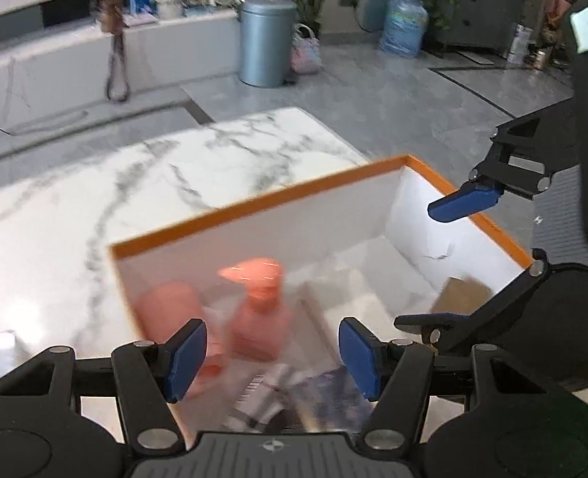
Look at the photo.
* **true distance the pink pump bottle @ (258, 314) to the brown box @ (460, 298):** 176 mm
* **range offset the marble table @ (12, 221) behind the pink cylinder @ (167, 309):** 116 mm
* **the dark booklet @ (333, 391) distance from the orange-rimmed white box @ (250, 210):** 150 mm
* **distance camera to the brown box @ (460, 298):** 316 mm
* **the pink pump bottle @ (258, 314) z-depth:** 281 mm
